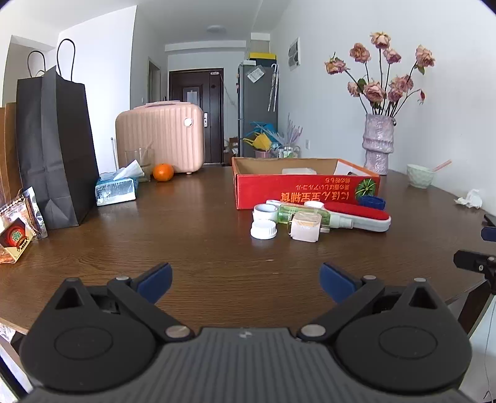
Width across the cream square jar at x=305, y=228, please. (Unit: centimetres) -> 4.3 cm.
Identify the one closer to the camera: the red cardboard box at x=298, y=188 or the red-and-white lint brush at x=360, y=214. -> The red-and-white lint brush.
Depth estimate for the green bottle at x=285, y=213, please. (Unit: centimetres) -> 37.7 cm.
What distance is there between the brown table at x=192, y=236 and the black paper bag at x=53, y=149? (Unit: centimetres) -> 31.4 cm.
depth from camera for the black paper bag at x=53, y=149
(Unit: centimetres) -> 30.4 cm.
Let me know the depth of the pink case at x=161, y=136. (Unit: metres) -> 0.671 m.
